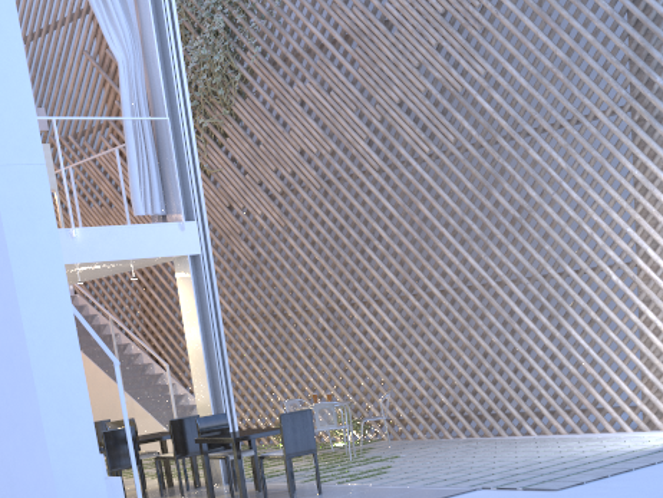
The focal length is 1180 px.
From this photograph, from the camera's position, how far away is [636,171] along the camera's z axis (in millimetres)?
6990

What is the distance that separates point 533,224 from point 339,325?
1529 millimetres

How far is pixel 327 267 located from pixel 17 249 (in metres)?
4.55

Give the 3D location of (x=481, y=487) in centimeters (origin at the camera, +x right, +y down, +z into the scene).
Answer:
(68, 101, 542)

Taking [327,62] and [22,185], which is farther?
[327,62]

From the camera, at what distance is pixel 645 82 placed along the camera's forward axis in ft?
23.1

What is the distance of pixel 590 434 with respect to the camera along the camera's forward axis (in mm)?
7153

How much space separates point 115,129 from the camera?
1011 centimetres

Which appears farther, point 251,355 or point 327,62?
point 251,355

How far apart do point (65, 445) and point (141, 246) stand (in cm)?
259

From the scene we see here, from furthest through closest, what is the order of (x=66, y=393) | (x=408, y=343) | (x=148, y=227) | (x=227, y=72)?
(x=227, y=72) > (x=408, y=343) > (x=148, y=227) > (x=66, y=393)

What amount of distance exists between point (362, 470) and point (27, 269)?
298 centimetres

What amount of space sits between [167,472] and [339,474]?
110 cm

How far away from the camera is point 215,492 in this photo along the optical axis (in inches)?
255

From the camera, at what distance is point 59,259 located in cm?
426

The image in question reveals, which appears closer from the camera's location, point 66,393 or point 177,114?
point 66,393

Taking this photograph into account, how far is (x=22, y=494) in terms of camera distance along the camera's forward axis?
14.2 feet

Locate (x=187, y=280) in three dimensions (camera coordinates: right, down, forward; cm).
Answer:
(-78, 17, 686)

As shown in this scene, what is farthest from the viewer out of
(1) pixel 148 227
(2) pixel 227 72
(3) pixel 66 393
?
(2) pixel 227 72

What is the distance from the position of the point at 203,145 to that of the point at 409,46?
199 cm

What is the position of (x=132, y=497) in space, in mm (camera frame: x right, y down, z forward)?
(-1137, 1321, 6759)

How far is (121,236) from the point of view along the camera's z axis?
260 inches

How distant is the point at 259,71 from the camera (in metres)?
8.98
